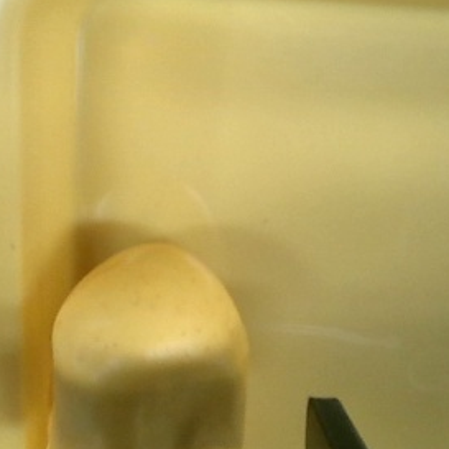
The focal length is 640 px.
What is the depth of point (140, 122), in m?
0.17
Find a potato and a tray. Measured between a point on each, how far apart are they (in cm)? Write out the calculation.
Potato: pixel (147, 403), depth ≈ 15.6 cm
Tray: pixel (22, 45), depth ≈ 15.9 cm
Gap in the image plane ≈ 9.4 cm
Depth gap = 15.9 - 15.6 = 0.3 cm
Total distance = √(gap in the image plane² + depth gap²) = √(9.4² + 0.3²) = 9.4 cm
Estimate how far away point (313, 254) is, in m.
0.18
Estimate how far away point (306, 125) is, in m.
0.17
